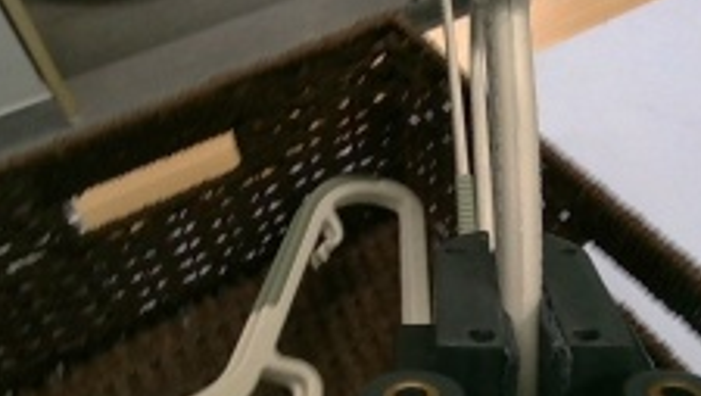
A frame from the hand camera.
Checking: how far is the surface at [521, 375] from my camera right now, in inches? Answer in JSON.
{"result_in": 3.3}
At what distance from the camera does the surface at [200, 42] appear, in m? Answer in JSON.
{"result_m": 1.647}
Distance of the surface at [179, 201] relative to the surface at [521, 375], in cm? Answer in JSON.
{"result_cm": 26.9}
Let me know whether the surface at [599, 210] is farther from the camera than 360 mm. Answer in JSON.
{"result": false}
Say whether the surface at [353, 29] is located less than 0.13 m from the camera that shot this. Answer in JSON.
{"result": false}
